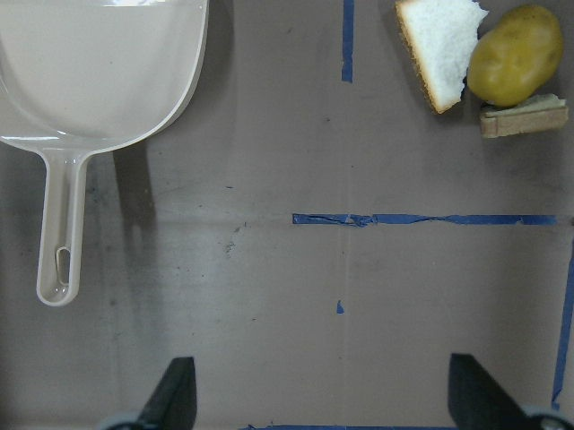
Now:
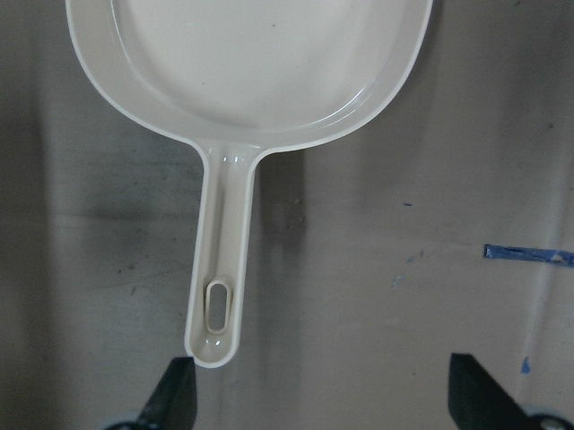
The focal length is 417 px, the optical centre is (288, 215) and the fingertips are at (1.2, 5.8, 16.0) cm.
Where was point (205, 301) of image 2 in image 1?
[56, 262]
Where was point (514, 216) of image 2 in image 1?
[311, 190]
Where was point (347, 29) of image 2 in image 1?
[164, 60]
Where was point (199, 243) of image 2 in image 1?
[44, 220]
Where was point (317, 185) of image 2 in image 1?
[159, 178]
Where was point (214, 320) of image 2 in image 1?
[65, 275]
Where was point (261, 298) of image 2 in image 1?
[128, 268]
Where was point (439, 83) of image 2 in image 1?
[240, 95]
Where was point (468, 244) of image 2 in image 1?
[279, 214]
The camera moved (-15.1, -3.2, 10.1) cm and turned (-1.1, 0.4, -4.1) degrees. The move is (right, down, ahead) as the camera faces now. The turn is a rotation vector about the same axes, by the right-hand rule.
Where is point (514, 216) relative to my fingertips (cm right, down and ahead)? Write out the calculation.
Match in image 1: (311, 190)
Lens distortion: small
Corrected for the turn = (311, 190) rotated by (1.1, -0.4, 4.1) degrees = (310, 184)
Parallax in x = 310 - 514 = -204 px
Pixels from centre = 310 - 288 = 22 px
Depth = (focal length · move right - pixels from centre · move ahead) / parallax = (417 · (-15.1) - 22 · 10.1) / (-204) = (-6296.7 - 222.2) / (-204) = -6518.9 / (-204) = 32.0 cm
Right of the camera = (x - centre x) · depth / focal length = (514 - 288) · 32.0 / 417 = 17.3 cm
Down from the camera = (y - centre y) · depth / focal length = (216 - 215) · 32.0 / 417 = 0.1 cm
Offset = (right, down, depth) - fingertips = (17.3, 0.1, 32.0) - (1.2, 5.8, 16.0) = (16.1, -5.7, 16.0) cm
Would the fingertips close on that exact spot? no
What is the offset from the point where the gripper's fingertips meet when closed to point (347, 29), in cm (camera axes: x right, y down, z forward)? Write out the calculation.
Match in image 1: (164, 60)
Lens distortion: small
Corrected for the turn = (164, 60) rotated by (1.1, -0.4, 4.1) degrees = (172, 42)
Parallax in x = 172 - 347 = -175 px
Pixels from centre = 172 - 288 = -116 px
Depth = (focal length · move right - pixels from centre · move ahead) / parallax = (417 · (-15.1) - (-116) · 10.1) / (-175) = (-6296.7 - (-1171.6)) / (-175) = -5125.1 / (-175) = 29.3 cm
Right of the camera = (x - centre x) · depth / focal length = (347 - 288) · 29.3 / 417 = 4.1 cm
Down from the camera = (y - centre y) · depth / focal length = (29 - 215) · 29.3 / 417 = -13.1 cm
Offset = (right, down, depth) - fingertips = (4.1, -13.1, 29.3) - (1.2, 5.8, 16.0) = (2.9, -18.9, 13.3) cm
Would the fingertips close on that exact spot? no
